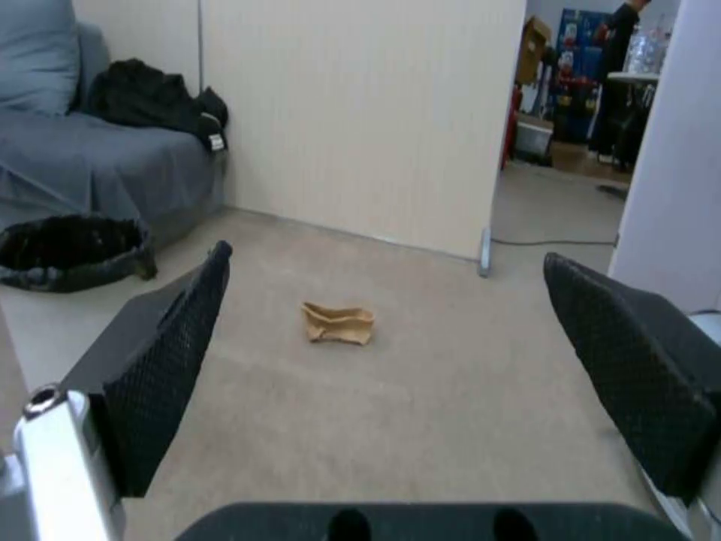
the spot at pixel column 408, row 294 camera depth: 1265 millimeters.
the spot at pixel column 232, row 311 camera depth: 1054 millimeters.
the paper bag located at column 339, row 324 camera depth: 984 millimeters.
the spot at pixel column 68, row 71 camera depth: 1440 millimeters.
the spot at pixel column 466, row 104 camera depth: 1460 millimeters.
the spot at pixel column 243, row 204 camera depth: 1734 millimeters.
